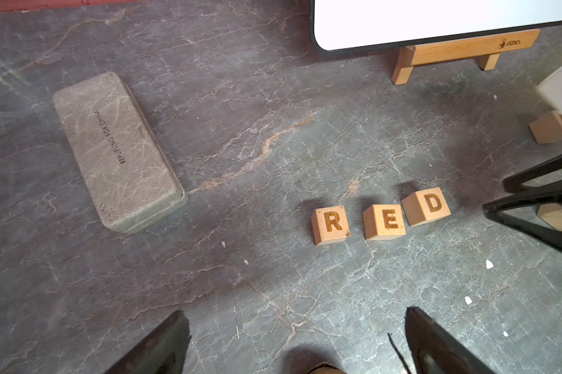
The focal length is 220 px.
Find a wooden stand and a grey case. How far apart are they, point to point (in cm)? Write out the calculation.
Wooden stand: pixel (486, 46), depth ~ 28.4 cm
Grey case: pixel (132, 182), depth ~ 20.2 cm
Difference in the image plane ~ 42.9 cm
Depth difference = 28.4 - 20.2 = 8.2 cm
Distance = sqrt(difference in the image plane**2 + depth difference**2) = sqrt(42.9**2 + 8.2**2) = 43.7 cm
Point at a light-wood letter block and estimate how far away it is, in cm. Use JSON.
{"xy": [330, 226], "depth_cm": 21.2}
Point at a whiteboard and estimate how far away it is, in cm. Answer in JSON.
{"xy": [348, 23], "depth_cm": 24.0}
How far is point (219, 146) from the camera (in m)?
0.261
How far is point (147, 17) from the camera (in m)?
0.317
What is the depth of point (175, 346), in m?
0.085
